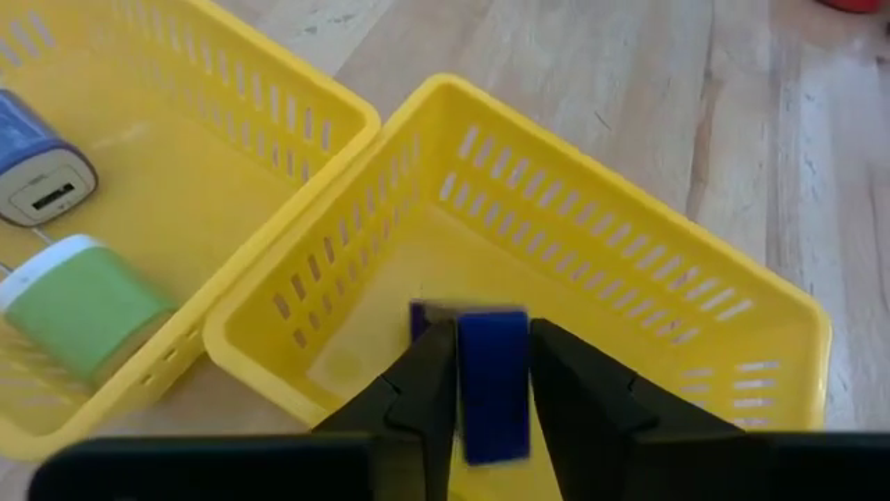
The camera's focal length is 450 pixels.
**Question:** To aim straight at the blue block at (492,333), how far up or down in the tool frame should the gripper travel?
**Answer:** Up 8 millimeters.

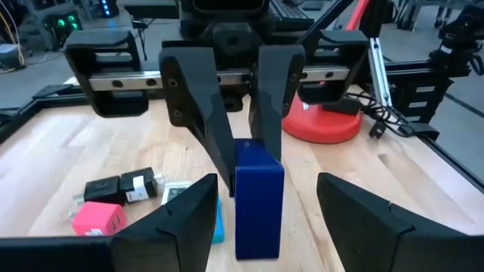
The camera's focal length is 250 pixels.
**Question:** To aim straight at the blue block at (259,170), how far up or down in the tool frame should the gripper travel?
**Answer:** Up 17 millimeters.

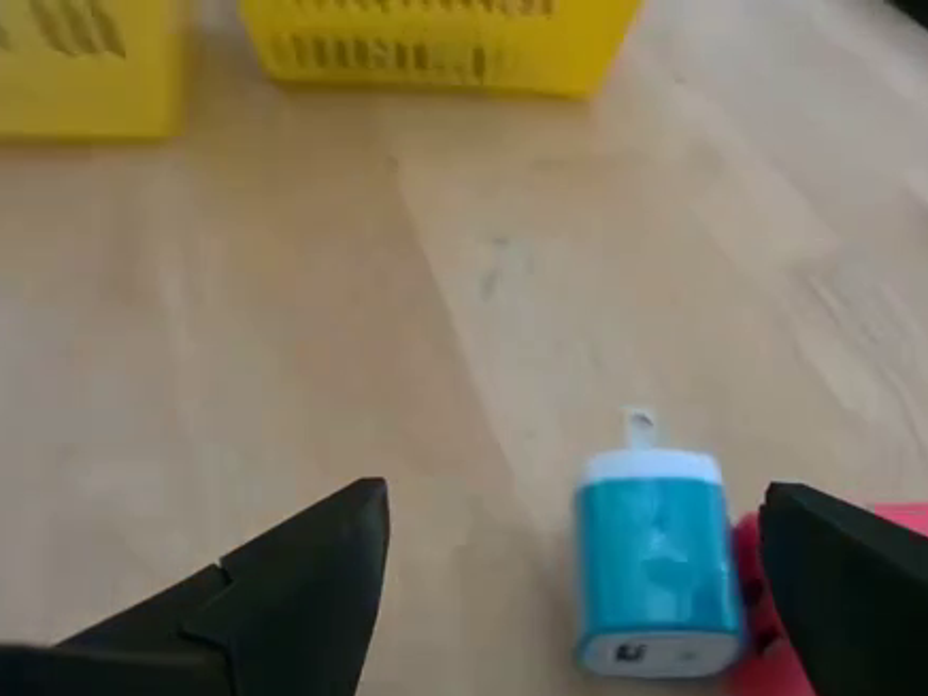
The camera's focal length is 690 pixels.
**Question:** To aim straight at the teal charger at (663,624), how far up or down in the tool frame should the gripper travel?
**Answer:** Down 20 millimeters.

